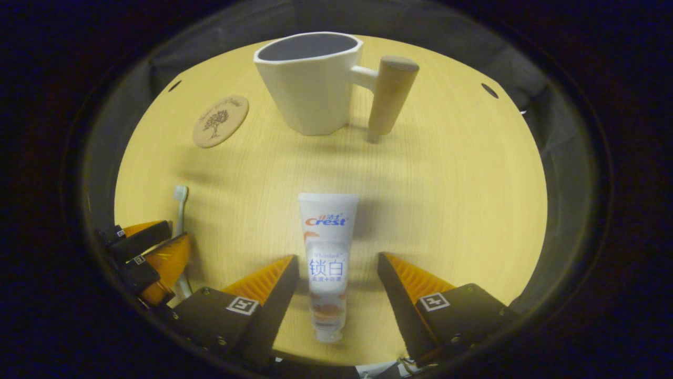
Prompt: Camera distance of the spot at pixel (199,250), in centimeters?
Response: 15 cm

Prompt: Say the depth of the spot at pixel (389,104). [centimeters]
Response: 9 cm

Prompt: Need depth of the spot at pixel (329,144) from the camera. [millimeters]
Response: 155 mm

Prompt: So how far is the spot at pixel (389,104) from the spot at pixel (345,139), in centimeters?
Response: 7 cm

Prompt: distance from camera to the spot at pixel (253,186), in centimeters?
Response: 15 cm

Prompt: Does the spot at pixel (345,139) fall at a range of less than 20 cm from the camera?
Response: yes

